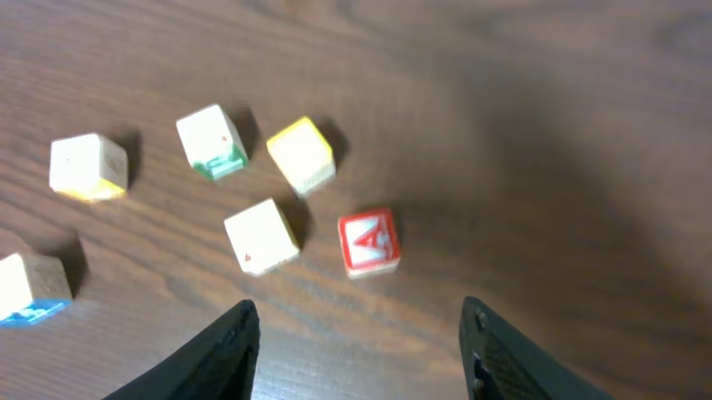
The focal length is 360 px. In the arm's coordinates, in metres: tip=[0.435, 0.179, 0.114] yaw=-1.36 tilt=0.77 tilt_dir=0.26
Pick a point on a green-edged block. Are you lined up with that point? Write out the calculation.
Green-edged block: at (228, 162)
Spot straight below the gripper: (363, 328)
Gap right in the picture: about -0.087 m
Gap up in the picture: about 0.100 m
Picture right, in the arm's axes = (cos(yaw), sin(yaw)) = (cos(-1.36), sin(-1.36)) = (0.209, -0.978)
Picture up, in the arm's axes = (-sin(yaw), cos(yaw)) = (0.978, 0.209)
Move = gap right * picture right + gap up * picture up = -0.087 * (0.209, -0.978) + 0.100 * (0.978, 0.209) = (0.080, 0.106) m
New position = tip + move = (0.435, 0.179) + (0.080, 0.106) = (0.515, 0.285) m
Length of the move = sqrt(0.080^2 + 0.106^2) = 0.133 m
Lined up (within 0.02 m)? 0.133 >= 0.02, so no
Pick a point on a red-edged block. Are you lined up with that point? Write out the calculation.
Red-edged block: at (367, 231)
Spot straight below the gripper: (363, 328)
Gap right in the picture: about 0.004 m
Gap up in the picture: about 0.050 m
Picture right, in the arm's axes = (cos(yaw), sin(yaw)) = (cos(-1.36), sin(-1.36)) = (0.209, -0.978)
Picture up, in the arm's axes = (-sin(yaw), cos(yaw)) = (0.978, 0.209)
Move = gap right * picture right + gap up * picture up = 0.004 * (0.209, -0.978) + 0.050 * (0.978, 0.209) = (0.050, 0.007) m
New position = tip + move = (0.435, 0.179) + (0.050, 0.007) = (0.485, 0.186) m
Length of the move = sqrt(0.050^2 + 0.007^2) = 0.050 m
Lined up (within 0.02 m)? 0.050 >= 0.02, so no
